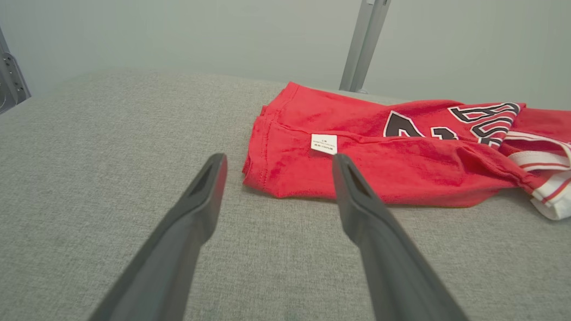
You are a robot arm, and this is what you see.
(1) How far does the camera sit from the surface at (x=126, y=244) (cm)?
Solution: around 17.9 centimeters
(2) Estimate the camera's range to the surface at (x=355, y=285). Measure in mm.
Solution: around 181 millimeters
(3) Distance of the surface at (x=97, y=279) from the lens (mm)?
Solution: around 160 millimeters
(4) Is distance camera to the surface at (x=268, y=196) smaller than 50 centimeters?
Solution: yes
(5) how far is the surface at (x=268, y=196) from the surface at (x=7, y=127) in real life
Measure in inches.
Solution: around 11.8 inches
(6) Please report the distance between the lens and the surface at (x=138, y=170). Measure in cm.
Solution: around 22.8 centimeters
